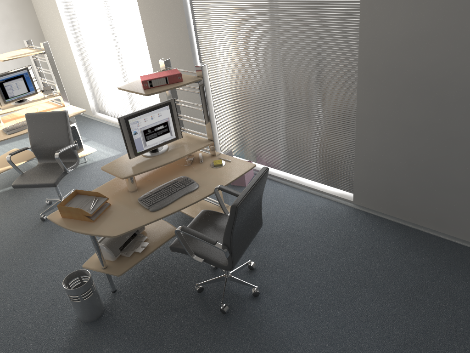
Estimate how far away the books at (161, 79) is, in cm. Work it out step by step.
Edge pixels: (141, 82), (181, 74)
Actual size ≈ 33.8 cm
Size in pixels = √((181 − 141)² + (82 − 74)²) = 41 px
Focal length ≈ 410 px
Distance from the camera = focal length × actual size ÷ size in pixels = 410 × 33.8 ÷ 41 = 338.0 cm
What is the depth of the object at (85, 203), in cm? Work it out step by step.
Edge pixels: (60, 202), (103, 203)
Actual size ≈ 33.6 cm
Size in pixels = √((103 − 60)² + (203 − 202)²) = 43 px
Distance from the camera = focal length × actual size ÷ size in pixels = 410 × 33.6 ÷ 43 = 320.4 cm
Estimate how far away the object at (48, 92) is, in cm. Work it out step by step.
Edge pixels: (42, 92), (53, 89)
Actual size ≈ 15.1 cm
Size in pixels = √((53 − 42)² + (92 − 89)²) = 11 px
Distance from the camera = focal length × actual size ÷ size in pixels = 410 × 15.1 ÷ 11 = 562.8 cm
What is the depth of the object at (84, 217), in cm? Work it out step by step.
Edge pixels: (61, 216), (110, 204)
Actual size ≈ 39.8 cm
Size in pixels = √((110 − 61)² + (216 − 204)²) = 50 px
Distance from the camera = focal length × actual size ÷ size in pixels = 410 × 39.8 ÷ 50 = 326.4 cm
